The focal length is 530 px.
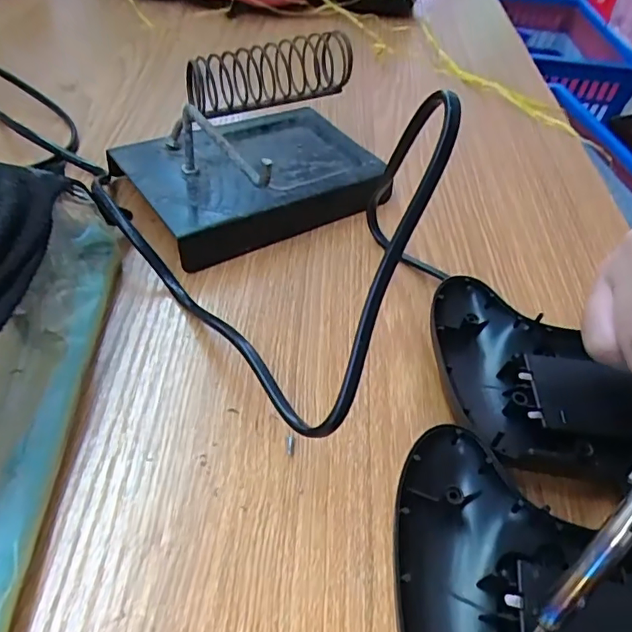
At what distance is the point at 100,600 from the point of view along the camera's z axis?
0.151 metres

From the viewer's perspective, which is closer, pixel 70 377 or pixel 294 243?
pixel 70 377

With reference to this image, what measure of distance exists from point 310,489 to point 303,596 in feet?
0.109

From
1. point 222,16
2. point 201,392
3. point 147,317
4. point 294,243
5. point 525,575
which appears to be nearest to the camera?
point 525,575

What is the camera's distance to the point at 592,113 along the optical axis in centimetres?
156.5

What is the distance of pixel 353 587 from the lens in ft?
0.525

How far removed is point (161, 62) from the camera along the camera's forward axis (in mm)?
430

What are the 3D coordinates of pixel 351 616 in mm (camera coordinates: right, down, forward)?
(10, 88, 155)

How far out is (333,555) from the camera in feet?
0.544

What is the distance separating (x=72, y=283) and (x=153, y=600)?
12.2 cm

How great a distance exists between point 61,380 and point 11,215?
2.30 inches

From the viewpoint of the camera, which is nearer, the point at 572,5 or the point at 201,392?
the point at 201,392

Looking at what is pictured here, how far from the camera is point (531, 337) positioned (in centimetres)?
22.0

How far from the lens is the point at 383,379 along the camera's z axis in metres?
0.214

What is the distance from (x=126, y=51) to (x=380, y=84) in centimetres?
19.9

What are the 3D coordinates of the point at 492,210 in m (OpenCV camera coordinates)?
(0.103, -0.062, 0.309)

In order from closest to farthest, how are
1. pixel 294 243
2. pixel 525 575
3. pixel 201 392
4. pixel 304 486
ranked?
pixel 525 575, pixel 304 486, pixel 201 392, pixel 294 243

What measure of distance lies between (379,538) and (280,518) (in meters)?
0.032

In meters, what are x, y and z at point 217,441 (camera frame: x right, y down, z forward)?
(-0.035, 0.045, 0.188)

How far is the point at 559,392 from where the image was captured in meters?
0.201

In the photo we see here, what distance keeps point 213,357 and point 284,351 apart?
29 millimetres

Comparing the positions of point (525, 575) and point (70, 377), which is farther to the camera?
point (70, 377)

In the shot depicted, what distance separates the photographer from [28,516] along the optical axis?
15.4 centimetres
